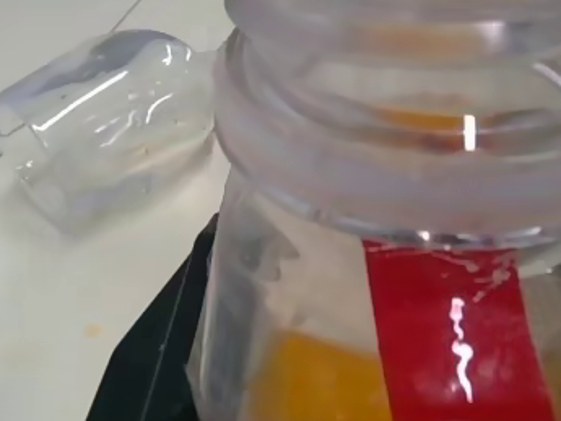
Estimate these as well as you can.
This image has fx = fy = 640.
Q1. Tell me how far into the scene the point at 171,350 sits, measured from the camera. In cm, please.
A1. 6.9 centimeters

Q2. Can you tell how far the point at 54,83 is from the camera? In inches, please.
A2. 10.4 inches

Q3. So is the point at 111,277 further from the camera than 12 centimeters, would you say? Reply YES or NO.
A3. YES

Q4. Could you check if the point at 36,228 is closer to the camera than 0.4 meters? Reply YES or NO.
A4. YES

